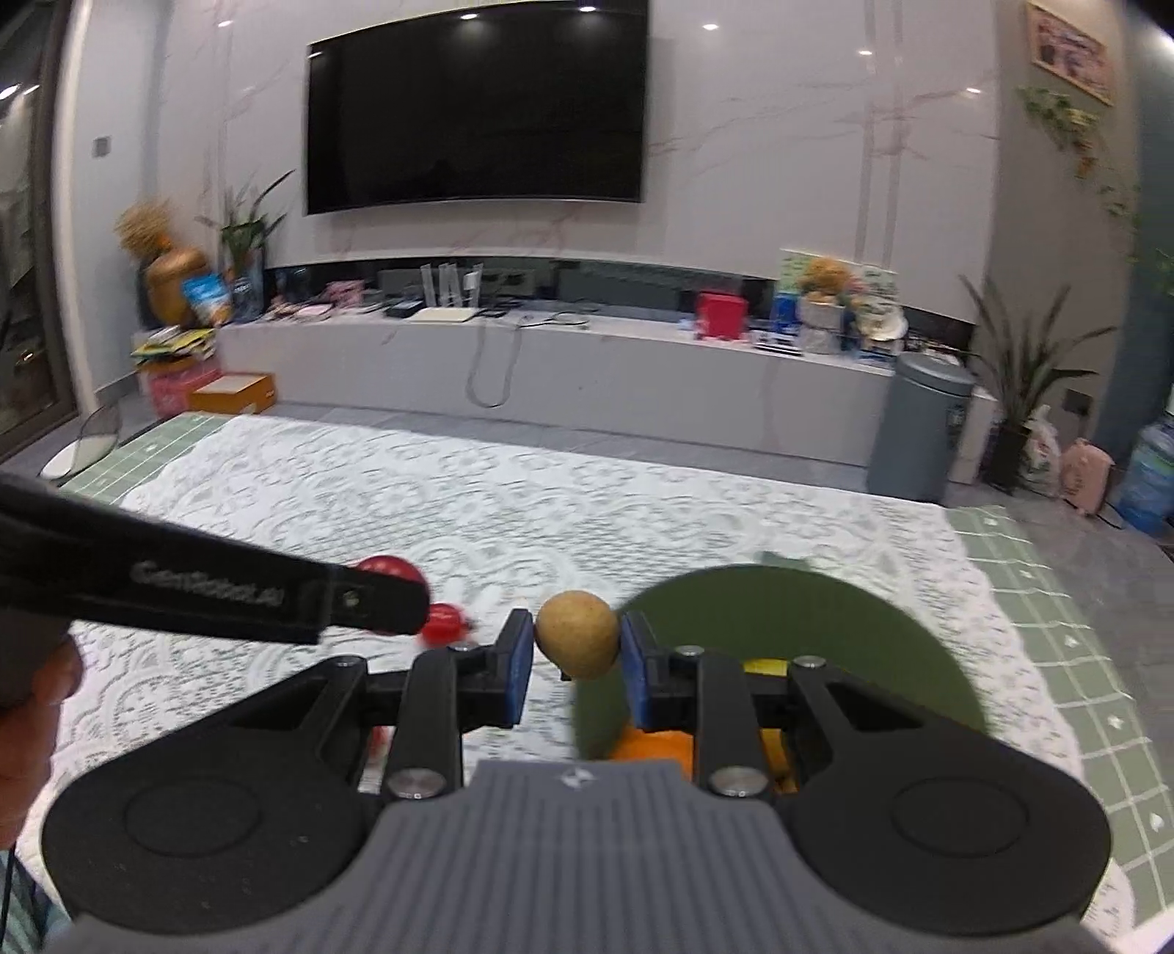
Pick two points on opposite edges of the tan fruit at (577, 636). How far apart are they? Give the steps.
True size ≈ 2.4 cm
Edge pixels: (577, 590), (577, 680)
Apparent size = 680 - 590 = 90 px
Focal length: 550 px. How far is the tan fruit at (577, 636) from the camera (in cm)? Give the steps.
Distance from the camera = focal length * true size / apparent size = 550 * 2.4 / 90 = 14.7 cm
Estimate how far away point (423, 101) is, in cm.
138.7
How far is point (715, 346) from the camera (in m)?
1.475
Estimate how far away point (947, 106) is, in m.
1.136
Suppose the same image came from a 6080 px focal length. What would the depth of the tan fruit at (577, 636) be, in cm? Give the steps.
Distance from the camera = focal length * true size / apparent size = 6080 * 2.4 / 90 = 162.1 cm
